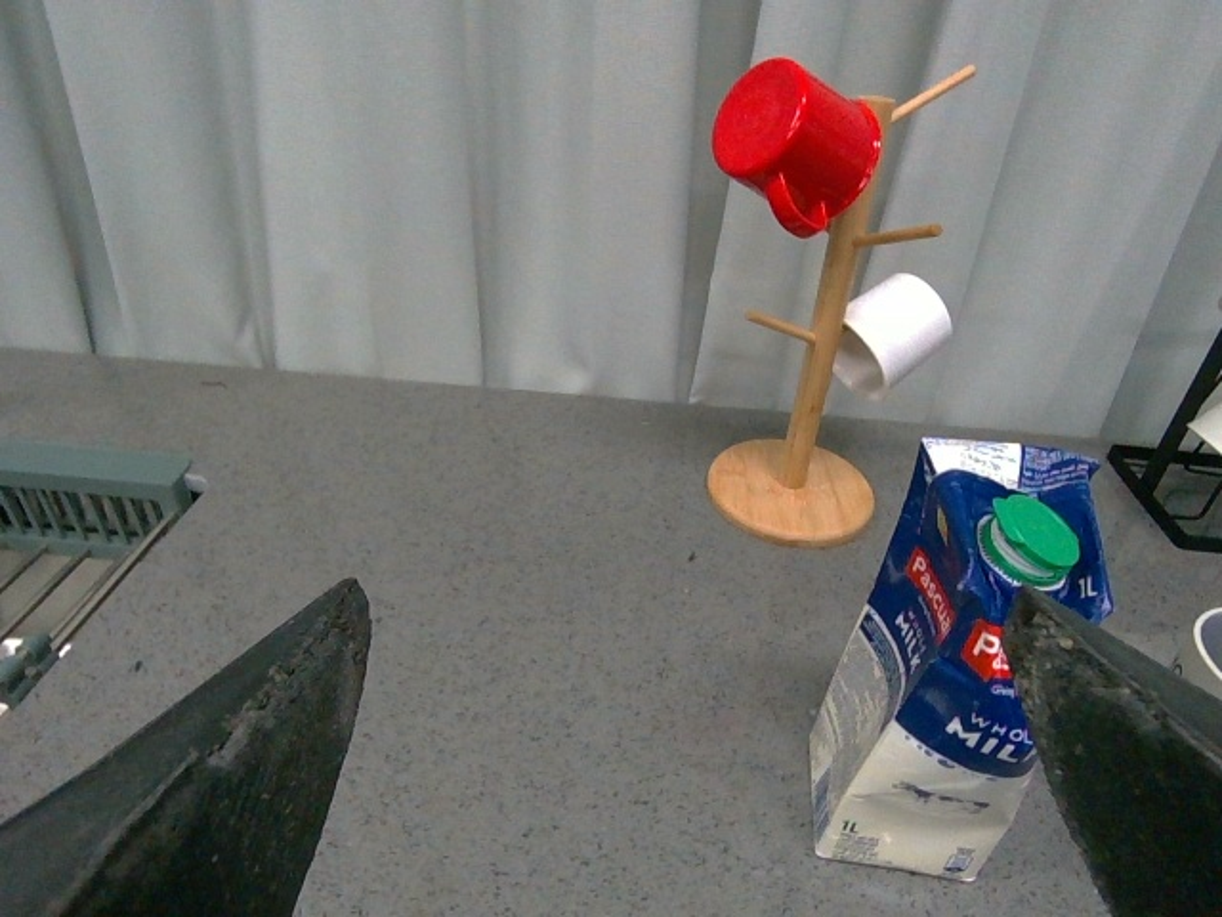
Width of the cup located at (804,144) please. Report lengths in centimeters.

9.3 cm

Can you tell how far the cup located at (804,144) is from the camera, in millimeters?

400 mm

